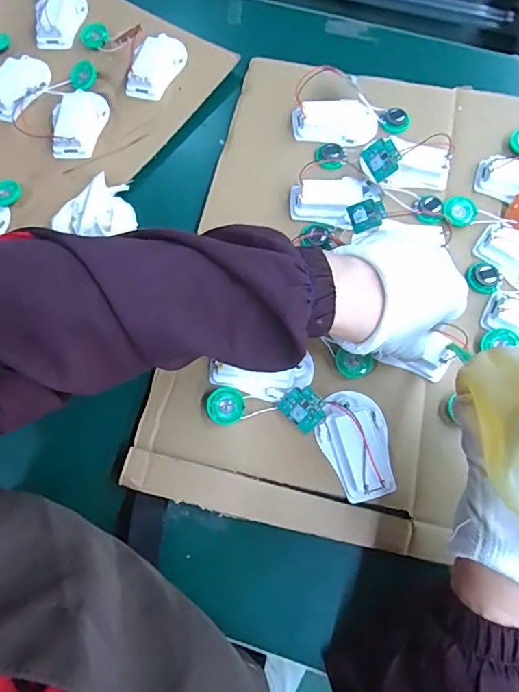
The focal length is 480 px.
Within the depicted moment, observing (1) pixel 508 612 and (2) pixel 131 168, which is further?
(2) pixel 131 168

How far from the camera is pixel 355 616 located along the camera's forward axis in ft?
1.08

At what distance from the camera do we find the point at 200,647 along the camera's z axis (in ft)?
0.79

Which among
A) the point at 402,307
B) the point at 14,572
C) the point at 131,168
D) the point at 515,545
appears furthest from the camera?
the point at 131,168

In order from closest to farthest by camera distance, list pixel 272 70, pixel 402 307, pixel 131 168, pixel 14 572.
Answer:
pixel 14 572
pixel 402 307
pixel 131 168
pixel 272 70

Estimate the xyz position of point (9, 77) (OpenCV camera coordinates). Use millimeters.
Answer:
(-248, -266, 473)

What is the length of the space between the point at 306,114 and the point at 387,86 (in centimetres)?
9.6

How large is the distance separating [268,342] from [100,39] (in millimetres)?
424

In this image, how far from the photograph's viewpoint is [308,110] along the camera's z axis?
44.7cm

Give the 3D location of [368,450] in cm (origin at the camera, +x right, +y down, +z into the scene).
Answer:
(7.9, 7.6, 34.5)

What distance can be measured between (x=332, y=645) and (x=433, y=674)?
0.08 metres

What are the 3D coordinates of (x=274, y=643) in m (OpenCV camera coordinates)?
(0.011, 0.203, 0.325)

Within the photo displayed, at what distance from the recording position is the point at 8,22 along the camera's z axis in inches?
20.29

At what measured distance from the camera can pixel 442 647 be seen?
26.3 cm

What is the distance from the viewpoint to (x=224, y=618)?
0.33 metres

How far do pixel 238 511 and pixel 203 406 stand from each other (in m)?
0.08

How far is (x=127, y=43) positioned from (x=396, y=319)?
40.5 cm

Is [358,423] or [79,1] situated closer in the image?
[358,423]

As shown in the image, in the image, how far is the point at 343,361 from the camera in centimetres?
37.9

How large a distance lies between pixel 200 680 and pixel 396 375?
250 mm

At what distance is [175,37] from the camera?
0.49 m

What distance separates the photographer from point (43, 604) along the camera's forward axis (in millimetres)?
197
